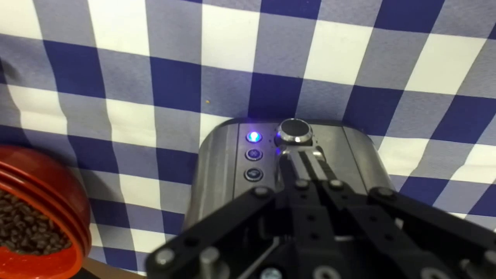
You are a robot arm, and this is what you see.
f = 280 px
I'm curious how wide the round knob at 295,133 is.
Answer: Approximately 2.4cm.
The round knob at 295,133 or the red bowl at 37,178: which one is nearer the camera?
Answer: The round knob.
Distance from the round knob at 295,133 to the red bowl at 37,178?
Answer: Approximately 20.5cm.
